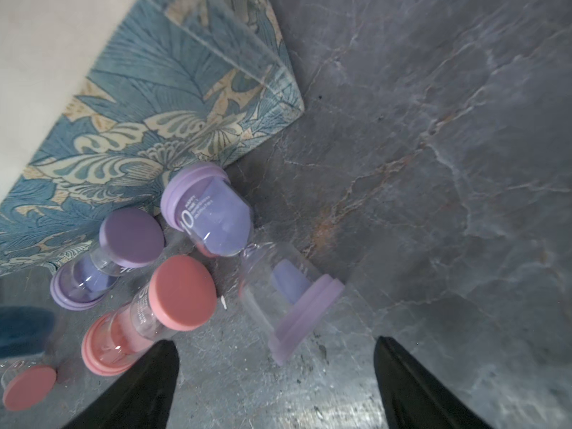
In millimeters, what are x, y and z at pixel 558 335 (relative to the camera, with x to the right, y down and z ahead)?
(99, 41, 92)

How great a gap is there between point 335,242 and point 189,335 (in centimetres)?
13.2

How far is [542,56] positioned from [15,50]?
17.9cm

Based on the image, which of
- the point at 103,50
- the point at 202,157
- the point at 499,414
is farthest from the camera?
the point at 202,157

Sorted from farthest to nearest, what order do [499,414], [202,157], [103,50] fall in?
[202,157] → [499,414] → [103,50]

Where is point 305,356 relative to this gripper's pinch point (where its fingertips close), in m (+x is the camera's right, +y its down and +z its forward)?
(0.014, 0.024, 0.040)

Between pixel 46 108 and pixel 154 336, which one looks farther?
pixel 154 336

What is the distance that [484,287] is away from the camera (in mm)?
101

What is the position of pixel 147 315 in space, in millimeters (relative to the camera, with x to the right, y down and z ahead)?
(-95, 65, 161)

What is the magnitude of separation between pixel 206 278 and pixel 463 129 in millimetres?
159

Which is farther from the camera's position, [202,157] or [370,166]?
[202,157]

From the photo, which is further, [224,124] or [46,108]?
[224,124]

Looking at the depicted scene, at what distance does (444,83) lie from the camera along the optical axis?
10.8 cm

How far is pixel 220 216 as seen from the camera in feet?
0.414

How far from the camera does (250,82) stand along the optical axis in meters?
0.115

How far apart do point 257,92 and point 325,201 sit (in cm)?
6.5

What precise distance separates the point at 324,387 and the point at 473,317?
0.079 meters

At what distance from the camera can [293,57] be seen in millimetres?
141

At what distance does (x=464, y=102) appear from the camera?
0.104m

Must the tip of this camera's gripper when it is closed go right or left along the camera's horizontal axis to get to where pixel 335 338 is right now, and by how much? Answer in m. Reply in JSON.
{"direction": "right", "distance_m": 0.030}

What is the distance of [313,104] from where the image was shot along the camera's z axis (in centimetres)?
13.5

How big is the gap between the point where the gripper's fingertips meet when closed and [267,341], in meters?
0.057

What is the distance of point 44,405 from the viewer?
11.80 inches

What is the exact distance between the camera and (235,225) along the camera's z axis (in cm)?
12.8

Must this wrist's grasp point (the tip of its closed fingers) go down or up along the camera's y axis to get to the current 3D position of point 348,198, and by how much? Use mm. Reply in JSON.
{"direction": "up", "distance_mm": 58}

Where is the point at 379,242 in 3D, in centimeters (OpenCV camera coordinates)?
(4.5, 1.3, 11.9)

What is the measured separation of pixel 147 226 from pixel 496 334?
0.214 m
